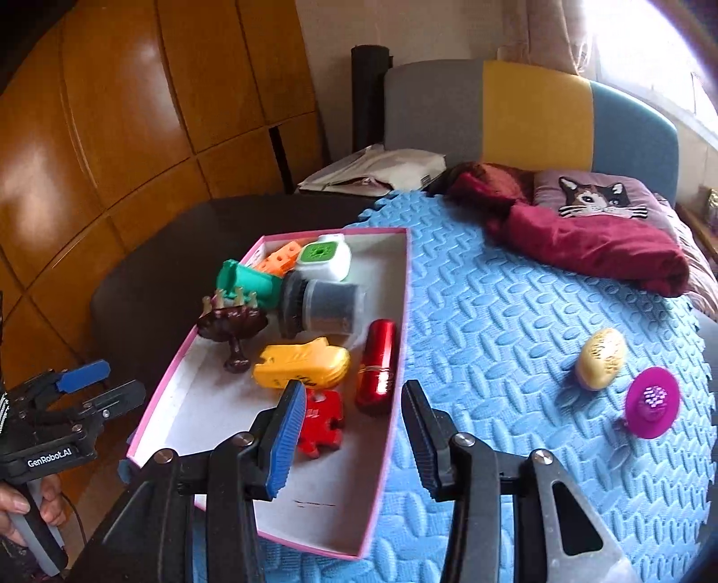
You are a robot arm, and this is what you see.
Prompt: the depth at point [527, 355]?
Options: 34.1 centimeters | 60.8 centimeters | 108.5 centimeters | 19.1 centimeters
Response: 19.1 centimeters

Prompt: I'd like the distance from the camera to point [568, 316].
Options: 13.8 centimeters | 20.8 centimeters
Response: 20.8 centimeters

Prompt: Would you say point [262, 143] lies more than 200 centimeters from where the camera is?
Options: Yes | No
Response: No

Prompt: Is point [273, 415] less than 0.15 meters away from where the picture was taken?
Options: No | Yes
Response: Yes

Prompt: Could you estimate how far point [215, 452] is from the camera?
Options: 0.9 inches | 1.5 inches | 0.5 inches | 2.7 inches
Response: 2.7 inches

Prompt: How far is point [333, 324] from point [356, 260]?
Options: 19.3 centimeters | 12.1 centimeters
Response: 12.1 centimeters

